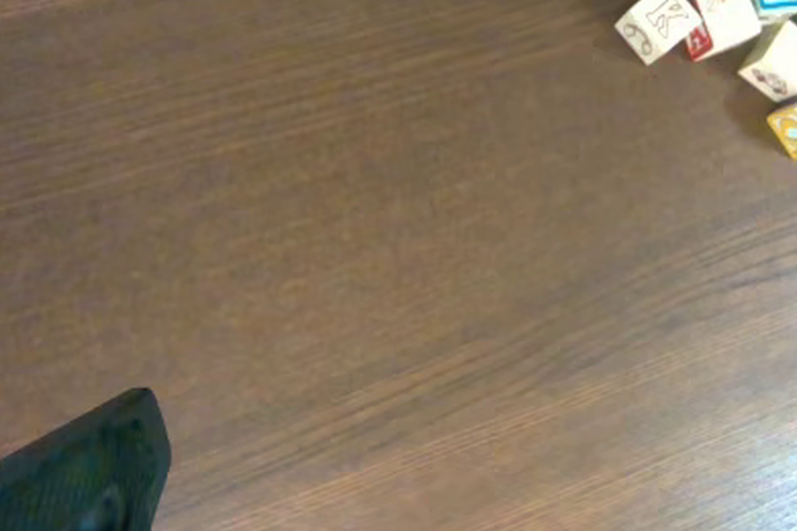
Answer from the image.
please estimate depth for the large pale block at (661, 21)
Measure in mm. 358
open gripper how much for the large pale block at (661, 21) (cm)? 3.6
